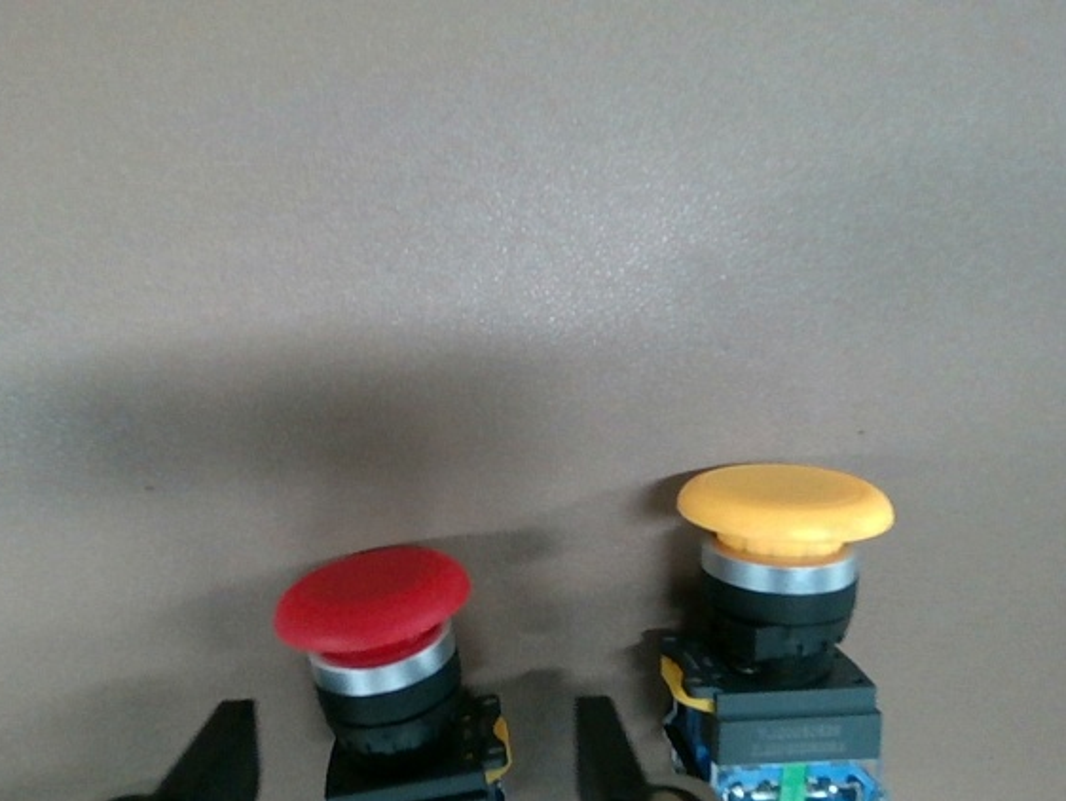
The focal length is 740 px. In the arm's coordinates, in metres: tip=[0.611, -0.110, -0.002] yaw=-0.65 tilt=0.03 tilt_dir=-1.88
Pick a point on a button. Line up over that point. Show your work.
Button: pixel (393, 705)
Going straight down, the gripper lands at: (414, 725)
Error right in the picture ≈ -0.002 m
Error up in the picture ≈ 0.016 m
Picture right, in the arm's axes = (cos(yaw), sin(yaw)) = (cos(-0.65), sin(-0.65)) = (0.796, -0.605)
Picture up, in the arm's axes = (-sin(yaw), cos(yaw)) = (0.605, 0.796)
Move = error right · picture right + error up · picture up = -0.002 · (0.796, -0.605) + 0.016 · (0.605, 0.796) = (0.008, 0.014) m
New position = tip + move = (0.611, -0.110) + (0.008, 0.014) = (0.619, -0.096) m
Distance to move = √(0.008² + 0.014²) = 0.016 m
Lined up before the move (within 0.02 m)? 0.016 < 0.02, so yes
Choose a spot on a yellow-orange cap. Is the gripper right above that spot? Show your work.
Yellow-orange cap: pixel (784, 505)
Going straight down, the gripper lands at: (414, 725)
Error right in the picture ≈ 0.071 m
Error up in the picture ≈ 0.054 m
Picture right, in the arm's axes = (cos(yaw), sin(yaw)) = (cos(-0.65), sin(-0.65)) = (0.796, -0.605)
Picture up, in the arm's axes = (-sin(yaw), cos(yaw)) = (0.605, 0.796)
Move = error right · picture right + error up · picture up = 0.071 · (0.796, -0.605) + 0.054 · (0.605, 0.796) = (0.089, 0.000) m
New position = tip + move = (0.611, -0.110) + (0.089, 0.000) = (0.700, -0.110) m
Distance to move = √(0.089² + 0.000²) = 0.089 m
Lined up (within 0.02 m)? 0.089 ≥ 0.02, so no
